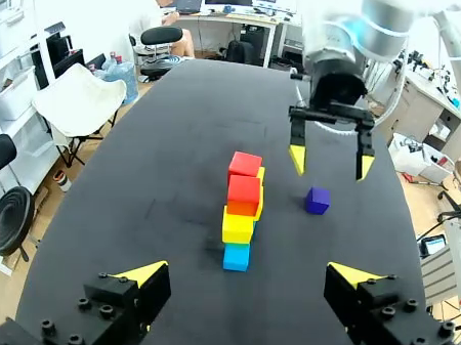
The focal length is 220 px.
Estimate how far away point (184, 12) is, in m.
1.816
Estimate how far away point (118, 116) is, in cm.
159.1
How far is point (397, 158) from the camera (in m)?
1.534
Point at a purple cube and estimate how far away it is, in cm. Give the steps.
Location: (317, 202)
Opposite edges: (317, 187), (317, 213)
Span in pixels = 213 - 187 = 26 px
Real span: about 4.2 cm
Depth = focal length * real span / span in pixels = 220 * 4.2 / 26 = 35.5 cm
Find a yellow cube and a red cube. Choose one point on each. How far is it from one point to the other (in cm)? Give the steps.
Yellow cube: pixel (238, 227), depth: about 21.6 cm
Red cube: pixel (244, 187), depth: about 21.2 cm
Gap across the image: about 4.1 cm
Depth gap = 21.6 - 21.2 = 0.4 cm
Total distance = sqrt(gap across the image^2 + depth gap^2) = sqrt(4.1^2 + 0.4^2) = 4.1 cm
